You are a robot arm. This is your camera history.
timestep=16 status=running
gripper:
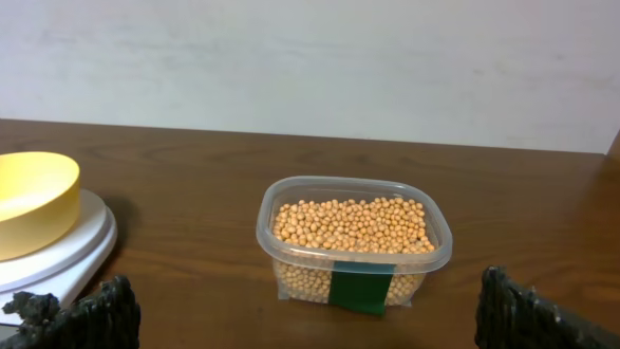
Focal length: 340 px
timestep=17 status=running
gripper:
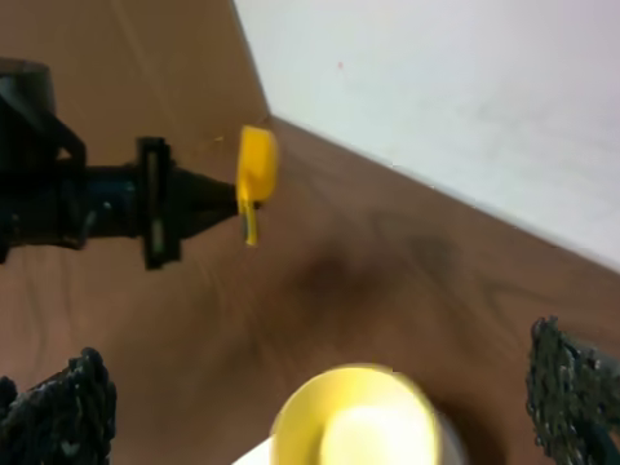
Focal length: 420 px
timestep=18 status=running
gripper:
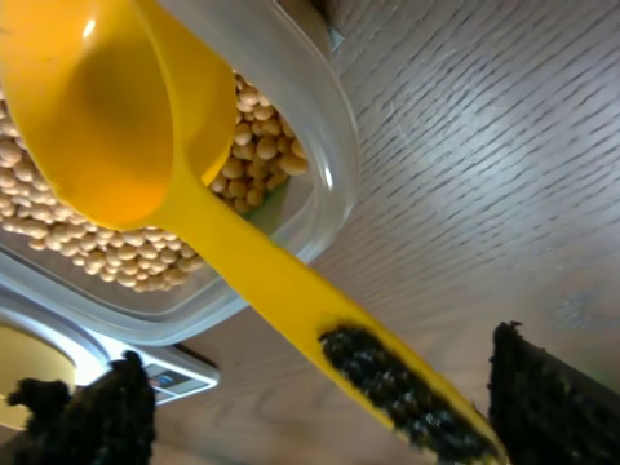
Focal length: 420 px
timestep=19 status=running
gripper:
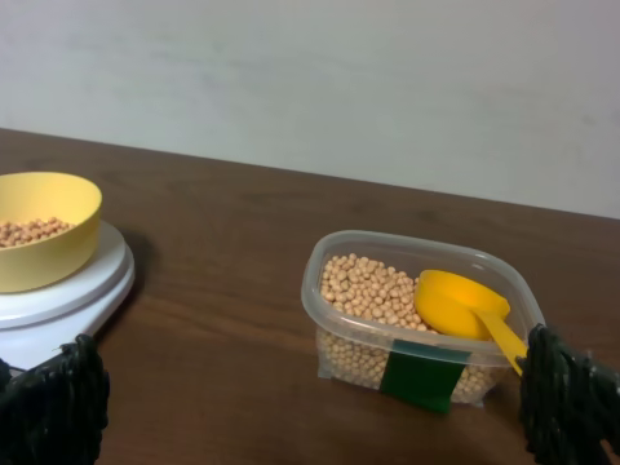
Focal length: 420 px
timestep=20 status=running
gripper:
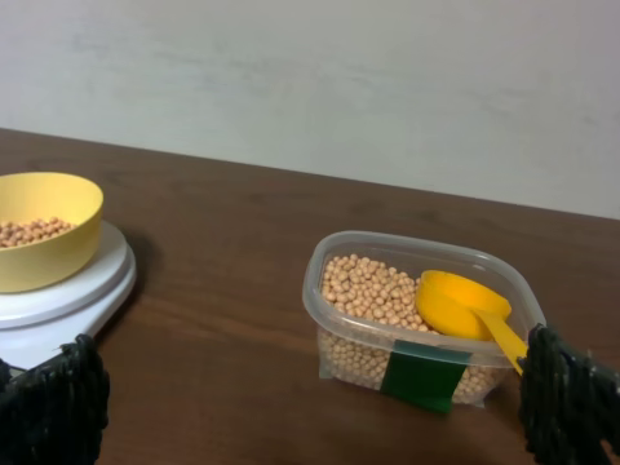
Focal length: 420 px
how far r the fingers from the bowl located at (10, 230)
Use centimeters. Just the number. 33.2
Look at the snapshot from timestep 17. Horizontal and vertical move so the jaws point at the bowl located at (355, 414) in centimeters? right 4.0 and down 20.9
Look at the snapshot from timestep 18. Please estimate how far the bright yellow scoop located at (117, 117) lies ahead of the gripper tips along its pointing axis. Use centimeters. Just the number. 4.9
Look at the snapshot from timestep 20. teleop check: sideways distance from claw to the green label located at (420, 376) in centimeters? right 7.3
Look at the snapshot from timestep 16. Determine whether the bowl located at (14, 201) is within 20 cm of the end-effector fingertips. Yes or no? no
